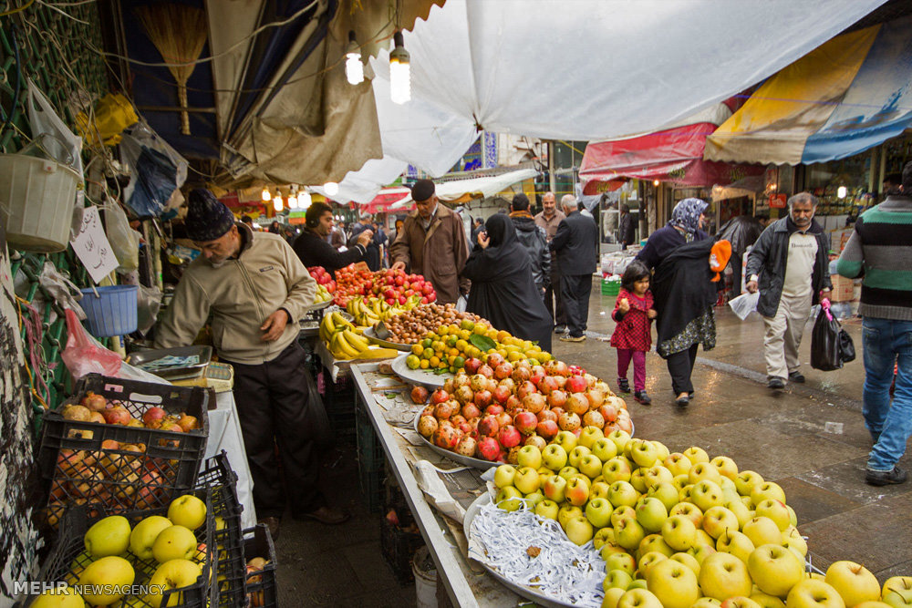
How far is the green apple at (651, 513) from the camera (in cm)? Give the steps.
Edge pixels: (651, 497), (651, 532)
True span ≈ 10.5 cm
Span in pixels = 532 - 497 = 35 px
Focal length ≈ 520 px
Distance = focal length * true span / span in pixels = 520 * 10.5 / 35 = 156.0 cm
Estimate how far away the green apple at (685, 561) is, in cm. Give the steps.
Edge pixels: (672, 554), (699, 573)
True span ≈ 8.6 cm
Span in pixels = sqrt((699 - 672)^2 + (573 - 554)^2) = 33 px
Distance = focal length * true span / span in pixels = 520 * 8.6 / 33 = 135.5 cm
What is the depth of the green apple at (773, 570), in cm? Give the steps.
Edge pixels: (755, 549), (794, 586)
True span ≈ 12.9 cm
Span in pixels = sqrt((794 - 755)^2 + (586 - 549)^2) = 54 px
Distance = focal length * true span / span in pixels = 520 * 12.9 / 54 = 124.2 cm
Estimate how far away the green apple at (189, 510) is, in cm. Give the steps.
Edge pixels: (167, 512), (206, 512)
True span ≈ 12.6 cm
Span in pixels = 206 - 167 = 39 px
Distance = focal length * true span / span in pixels = 520 * 12.6 / 39 = 168.0 cm
